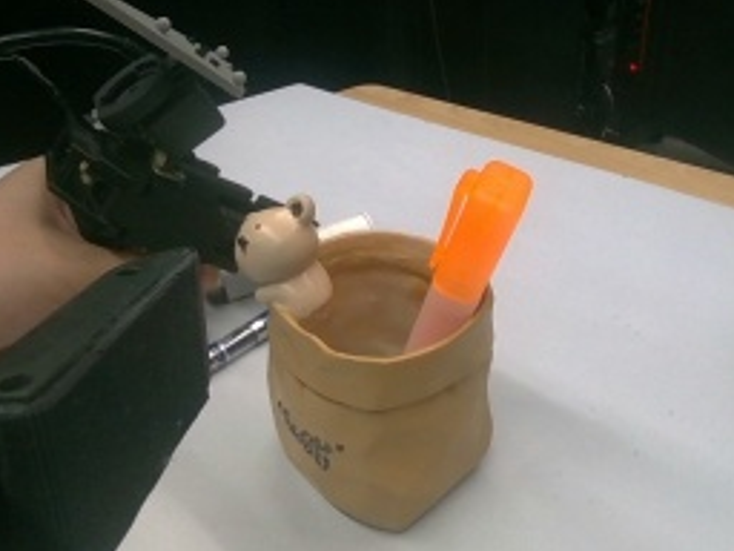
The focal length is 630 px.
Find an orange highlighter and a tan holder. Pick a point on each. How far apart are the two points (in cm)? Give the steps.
Orange highlighter: at (465, 248), depth ≈ 17.7 cm
Tan holder: at (379, 400), depth ≈ 18.0 cm
Offset across the image ≈ 5.0 cm
Depth offset = 18.0 - 17.7 = 0.3 cm
Distance = √(offset across the image² + depth offset²) = √(5.0² + 0.3²) = 5.0 cm
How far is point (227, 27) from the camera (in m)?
1.212
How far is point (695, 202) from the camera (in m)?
0.419
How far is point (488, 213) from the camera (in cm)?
17.0
